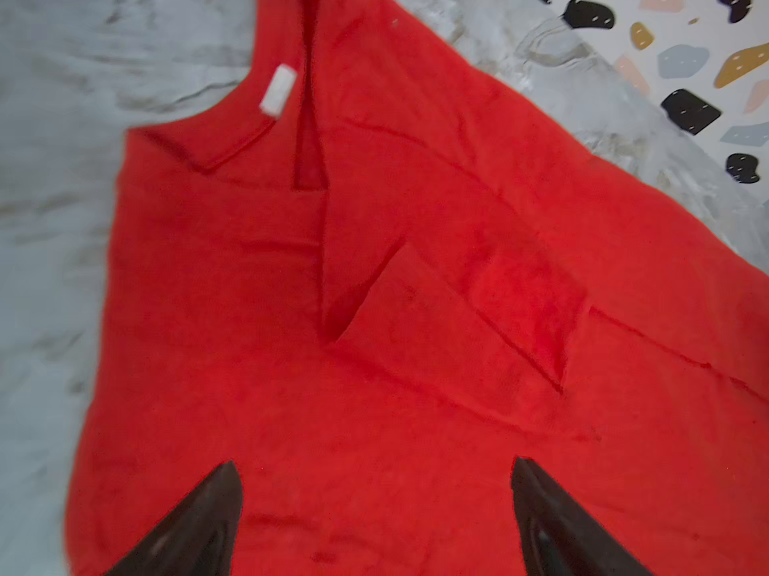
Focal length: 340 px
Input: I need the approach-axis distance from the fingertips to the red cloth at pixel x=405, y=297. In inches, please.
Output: 4.5
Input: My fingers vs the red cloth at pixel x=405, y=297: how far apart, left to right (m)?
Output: right: 0.018
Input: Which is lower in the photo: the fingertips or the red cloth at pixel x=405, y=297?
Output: the fingertips
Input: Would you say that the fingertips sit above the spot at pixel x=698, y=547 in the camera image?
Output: yes
